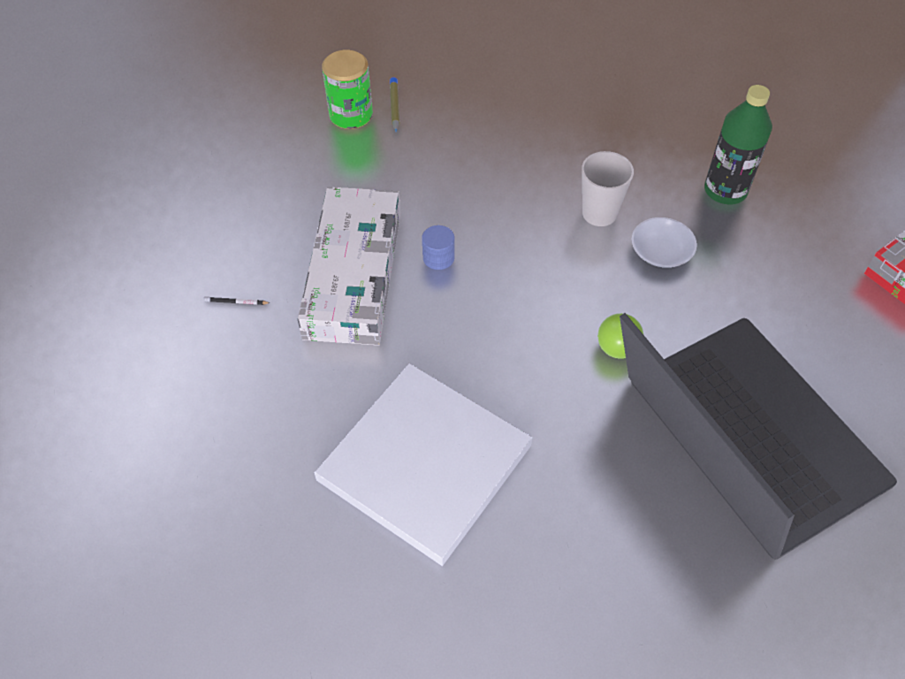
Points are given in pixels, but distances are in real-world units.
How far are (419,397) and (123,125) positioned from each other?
0.75 metres

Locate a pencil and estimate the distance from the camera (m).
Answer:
(234,301), 1.356 m

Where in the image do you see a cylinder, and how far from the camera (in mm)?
[437, 247], 1358 mm

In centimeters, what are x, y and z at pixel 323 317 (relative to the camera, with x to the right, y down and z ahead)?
(-17.9, -3.0, 128.3)

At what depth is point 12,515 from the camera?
1.18 m

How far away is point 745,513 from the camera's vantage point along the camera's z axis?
1124mm

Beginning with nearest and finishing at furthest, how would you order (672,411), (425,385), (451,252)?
(672,411)
(425,385)
(451,252)

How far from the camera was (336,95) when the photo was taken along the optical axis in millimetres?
1504

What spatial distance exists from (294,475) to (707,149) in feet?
2.82

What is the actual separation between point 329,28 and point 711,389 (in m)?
0.98

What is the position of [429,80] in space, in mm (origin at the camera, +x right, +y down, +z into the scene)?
(-40, -454, 1633)

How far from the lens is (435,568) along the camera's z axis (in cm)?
113.3

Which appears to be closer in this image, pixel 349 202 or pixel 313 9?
pixel 349 202

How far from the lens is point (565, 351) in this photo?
4.301ft

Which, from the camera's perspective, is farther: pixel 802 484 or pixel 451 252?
pixel 451 252

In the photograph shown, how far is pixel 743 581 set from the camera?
1.12 metres

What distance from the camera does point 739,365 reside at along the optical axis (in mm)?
1282

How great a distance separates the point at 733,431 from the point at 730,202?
41.6 centimetres

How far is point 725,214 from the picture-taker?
145.4 cm
